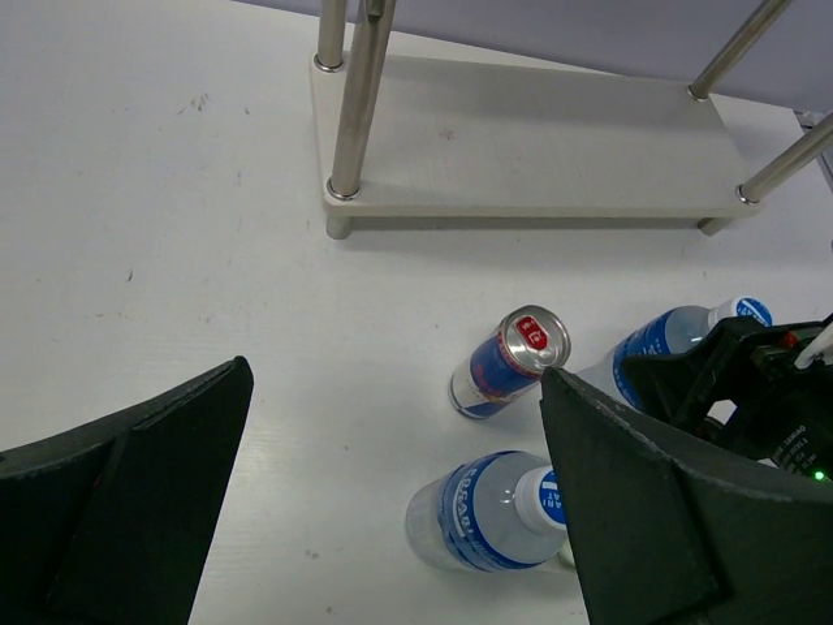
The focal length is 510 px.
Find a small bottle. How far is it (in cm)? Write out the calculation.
Location: (492, 514)
Opposite edges: (473, 461), (495, 570)
Span in pixels = √((495 − 473)² + (570 − 461)²) = 111 px
Physical span ≈ 5.8 cm
Depth = focal length × physical span ÷ span in pixels = 510 × 5.8 ÷ 111 = 26.6 cm
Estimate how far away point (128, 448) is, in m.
0.09
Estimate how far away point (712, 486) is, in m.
0.07
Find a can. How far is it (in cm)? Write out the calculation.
Location: (527, 344)
Opposite edges: (488, 337), (527, 391)
Span in pixels = √((527 − 488)² + (391 − 337)²) = 67 px
Physical span ≈ 4.7 cm
Depth = focal length × physical span ÷ span in pixels = 510 × 4.7 ÷ 67 = 35.8 cm
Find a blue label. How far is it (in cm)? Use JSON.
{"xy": [466, 543], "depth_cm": 28.3}
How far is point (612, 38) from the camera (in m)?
0.68
